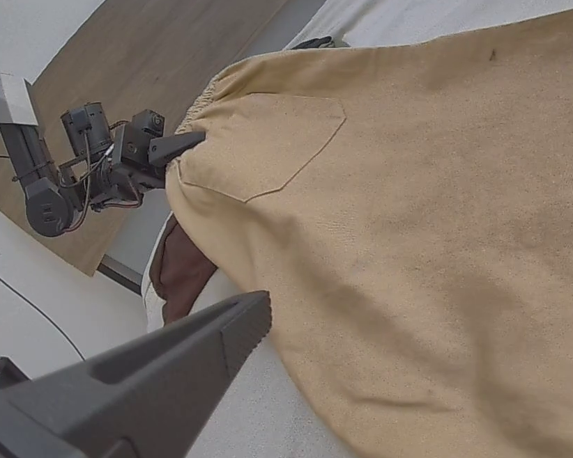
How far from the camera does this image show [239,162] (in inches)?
12.13

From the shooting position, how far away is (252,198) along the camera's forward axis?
0.960 ft

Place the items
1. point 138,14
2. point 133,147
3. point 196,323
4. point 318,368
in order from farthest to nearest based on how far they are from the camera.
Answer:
point 138,14 > point 133,147 > point 318,368 > point 196,323

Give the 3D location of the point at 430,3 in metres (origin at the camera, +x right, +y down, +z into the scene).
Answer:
(0.161, -0.273, 0.359)

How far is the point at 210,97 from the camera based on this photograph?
1.329 ft

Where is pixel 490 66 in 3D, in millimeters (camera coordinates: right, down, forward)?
(130, -104, 194)

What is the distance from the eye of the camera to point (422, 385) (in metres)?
0.151

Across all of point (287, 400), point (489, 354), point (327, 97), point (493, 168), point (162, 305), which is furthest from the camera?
point (162, 305)

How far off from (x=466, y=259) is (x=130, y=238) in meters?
1.021

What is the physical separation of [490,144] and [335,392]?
0.155 m

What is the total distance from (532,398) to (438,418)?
1.55 inches

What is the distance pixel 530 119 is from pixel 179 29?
1029 mm

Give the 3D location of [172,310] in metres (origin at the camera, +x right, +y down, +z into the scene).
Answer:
(-0.169, 0.121, 0.570)

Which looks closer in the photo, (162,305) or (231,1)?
(162,305)

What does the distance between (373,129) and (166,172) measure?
0.238m

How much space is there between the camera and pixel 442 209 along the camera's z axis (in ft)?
0.600

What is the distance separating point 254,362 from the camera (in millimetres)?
315

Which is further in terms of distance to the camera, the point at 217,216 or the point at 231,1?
the point at 231,1

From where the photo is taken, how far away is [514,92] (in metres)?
0.166

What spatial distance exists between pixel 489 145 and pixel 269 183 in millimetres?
172

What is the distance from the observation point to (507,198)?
15.1 centimetres

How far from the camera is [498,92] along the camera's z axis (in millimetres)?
178

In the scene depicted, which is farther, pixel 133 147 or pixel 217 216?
pixel 133 147
